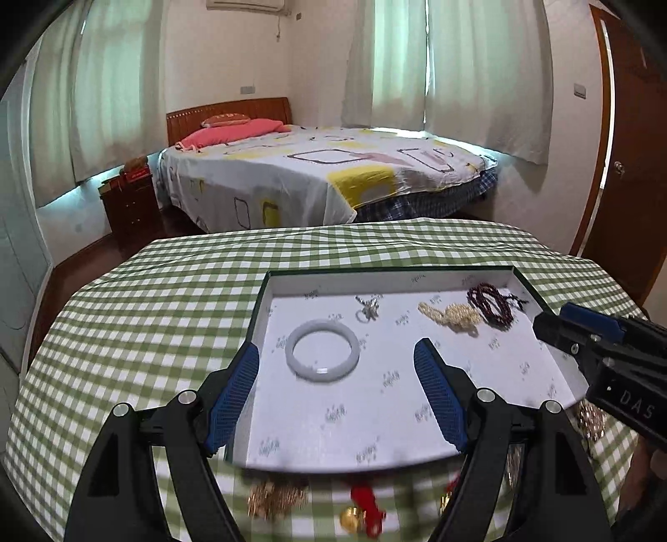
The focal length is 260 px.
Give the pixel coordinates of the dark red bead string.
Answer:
(494, 307)

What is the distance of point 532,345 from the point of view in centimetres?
22.8

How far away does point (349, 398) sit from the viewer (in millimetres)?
198

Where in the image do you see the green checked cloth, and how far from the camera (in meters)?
(167, 300), 0.296 meters

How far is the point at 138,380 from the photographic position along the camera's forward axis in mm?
192

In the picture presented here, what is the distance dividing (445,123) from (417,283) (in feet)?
5.407

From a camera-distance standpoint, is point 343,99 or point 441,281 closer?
point 441,281

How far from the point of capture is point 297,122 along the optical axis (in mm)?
2424

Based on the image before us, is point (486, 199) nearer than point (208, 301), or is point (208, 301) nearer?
point (208, 301)

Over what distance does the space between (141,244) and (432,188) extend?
77.42 inches

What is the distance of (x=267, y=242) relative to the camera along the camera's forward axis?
418 millimetres

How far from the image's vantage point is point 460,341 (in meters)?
0.244

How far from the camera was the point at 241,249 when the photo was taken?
396 millimetres

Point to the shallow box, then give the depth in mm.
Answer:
(388,277), 298 mm

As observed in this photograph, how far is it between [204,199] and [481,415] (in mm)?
1241

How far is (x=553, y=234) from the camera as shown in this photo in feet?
4.113

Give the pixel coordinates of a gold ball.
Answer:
(350, 519)

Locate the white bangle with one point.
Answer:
(322,349)

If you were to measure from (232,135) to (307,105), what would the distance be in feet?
3.450

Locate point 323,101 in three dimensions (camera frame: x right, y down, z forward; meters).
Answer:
(-0.134, -1.753, 2.079)

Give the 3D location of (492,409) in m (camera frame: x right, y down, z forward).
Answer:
(0.050, 0.042, 0.063)

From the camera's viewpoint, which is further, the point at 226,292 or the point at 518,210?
the point at 518,210
